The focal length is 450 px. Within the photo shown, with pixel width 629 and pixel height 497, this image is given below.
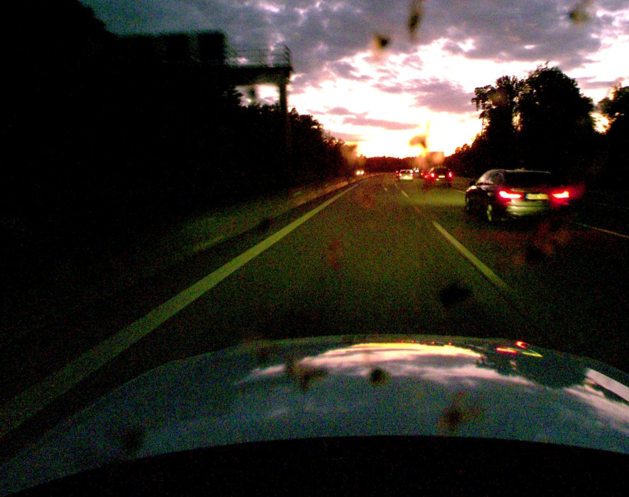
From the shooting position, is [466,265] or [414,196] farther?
[414,196]

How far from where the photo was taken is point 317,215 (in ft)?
46.3

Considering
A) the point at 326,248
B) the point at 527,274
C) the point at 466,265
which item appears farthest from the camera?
the point at 326,248

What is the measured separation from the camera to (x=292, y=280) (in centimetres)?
609

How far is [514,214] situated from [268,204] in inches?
309

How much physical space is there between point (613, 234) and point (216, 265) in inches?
314

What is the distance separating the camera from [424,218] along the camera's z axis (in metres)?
12.4

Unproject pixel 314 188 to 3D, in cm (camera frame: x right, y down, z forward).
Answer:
(1, -318, 2430)

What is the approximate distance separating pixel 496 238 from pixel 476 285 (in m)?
3.78

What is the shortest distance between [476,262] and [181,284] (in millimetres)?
4154

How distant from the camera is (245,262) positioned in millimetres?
7284

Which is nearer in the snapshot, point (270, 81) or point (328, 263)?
point (328, 263)

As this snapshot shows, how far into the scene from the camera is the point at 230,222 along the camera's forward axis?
35.2ft

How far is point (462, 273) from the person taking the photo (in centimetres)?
607

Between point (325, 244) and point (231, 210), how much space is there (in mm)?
3121

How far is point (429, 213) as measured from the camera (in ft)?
45.4

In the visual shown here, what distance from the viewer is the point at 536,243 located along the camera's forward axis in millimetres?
8128

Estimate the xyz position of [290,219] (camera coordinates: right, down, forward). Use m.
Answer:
(-0.69, -0.85, 13.18)

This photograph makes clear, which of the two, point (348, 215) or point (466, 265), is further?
point (348, 215)

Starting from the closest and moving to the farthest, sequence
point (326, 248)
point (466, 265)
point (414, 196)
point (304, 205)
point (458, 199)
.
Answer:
point (466, 265), point (326, 248), point (304, 205), point (458, 199), point (414, 196)

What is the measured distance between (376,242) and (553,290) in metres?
4.05

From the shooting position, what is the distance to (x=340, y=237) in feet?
31.2

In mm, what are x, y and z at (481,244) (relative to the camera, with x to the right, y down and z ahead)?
(3123, -53, 8152)
